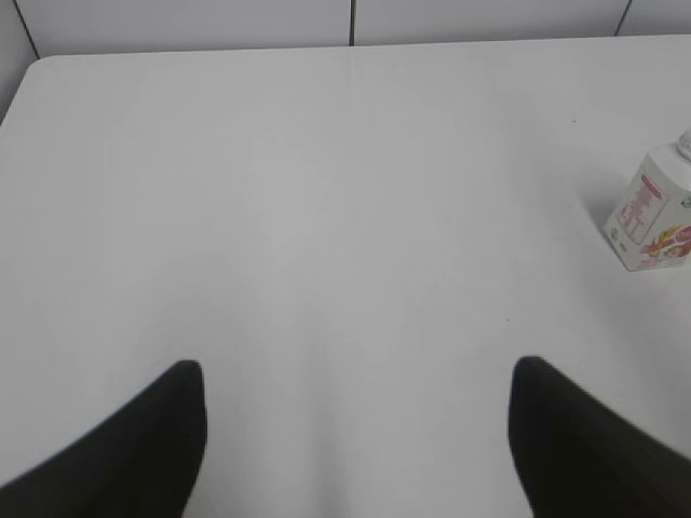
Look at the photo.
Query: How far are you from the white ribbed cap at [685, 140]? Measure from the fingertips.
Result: 39.7 cm
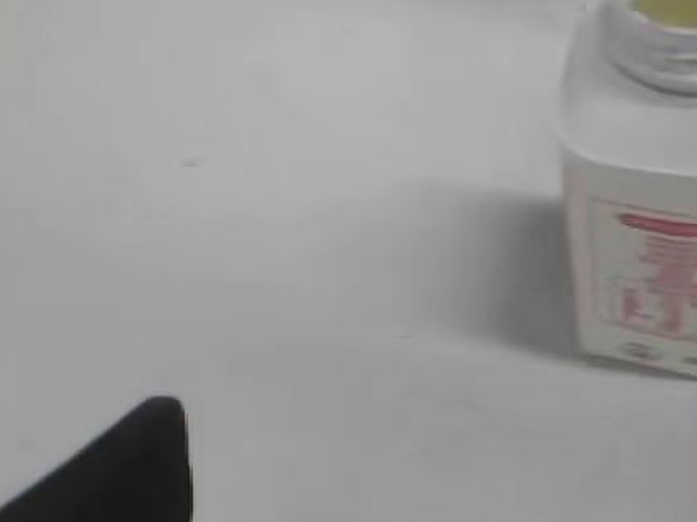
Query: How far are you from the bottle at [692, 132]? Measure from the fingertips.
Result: 8.8 cm
